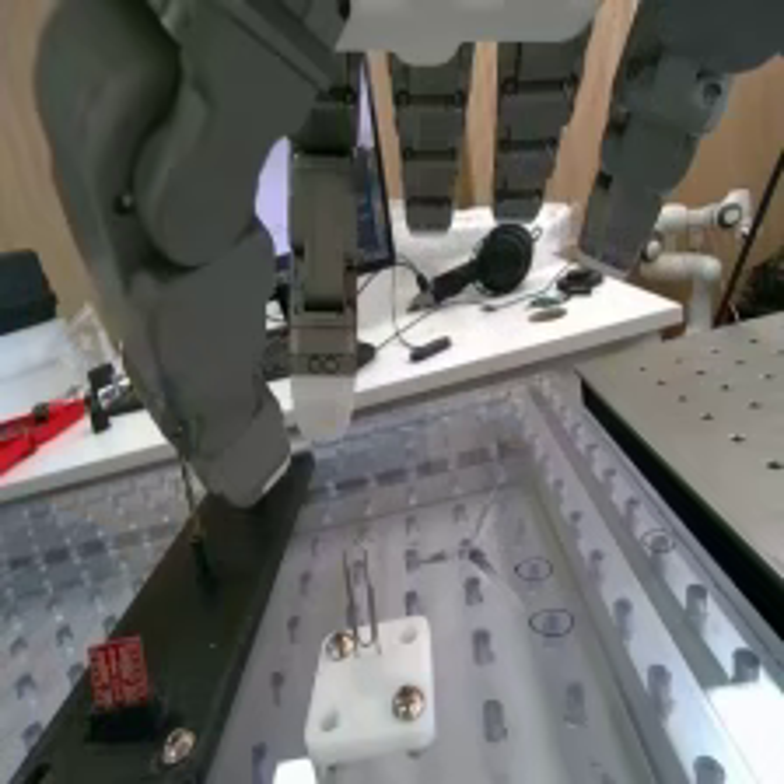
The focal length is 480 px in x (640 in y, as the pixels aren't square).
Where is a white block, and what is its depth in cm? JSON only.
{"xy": [358, 722], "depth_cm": 14.3}
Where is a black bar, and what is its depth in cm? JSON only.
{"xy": [208, 603], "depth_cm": 20.7}
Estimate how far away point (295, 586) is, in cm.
21.7
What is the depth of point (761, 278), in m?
2.44
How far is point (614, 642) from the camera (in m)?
0.15
